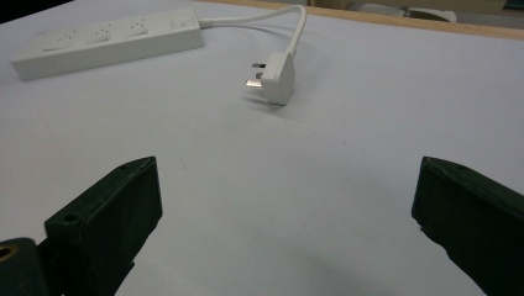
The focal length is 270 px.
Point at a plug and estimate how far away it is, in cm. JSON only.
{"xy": [276, 78], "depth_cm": 20.9}
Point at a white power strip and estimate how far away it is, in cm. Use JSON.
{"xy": [106, 43], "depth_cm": 30.8}
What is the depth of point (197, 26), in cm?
32.2
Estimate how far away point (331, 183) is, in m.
0.172
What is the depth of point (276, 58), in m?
0.219
